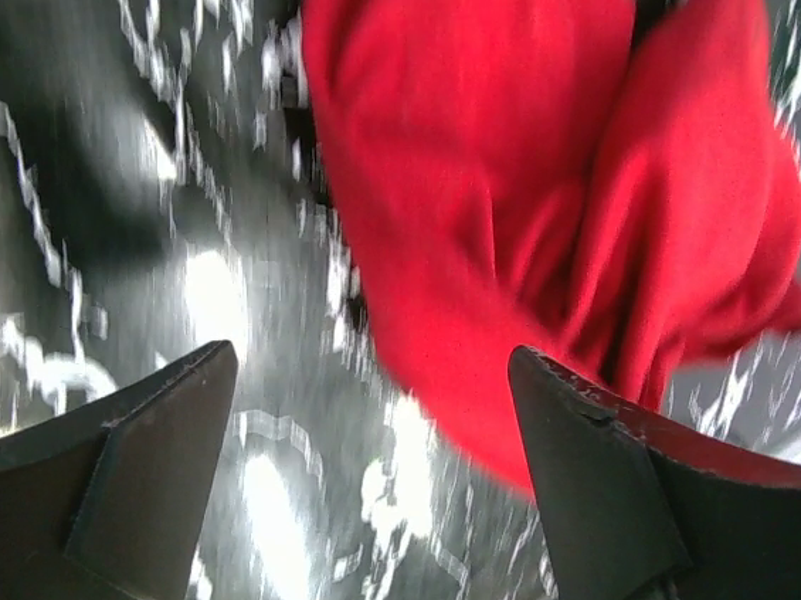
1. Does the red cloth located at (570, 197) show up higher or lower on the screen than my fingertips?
Higher.
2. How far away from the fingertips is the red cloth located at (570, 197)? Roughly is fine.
10 centimeters.
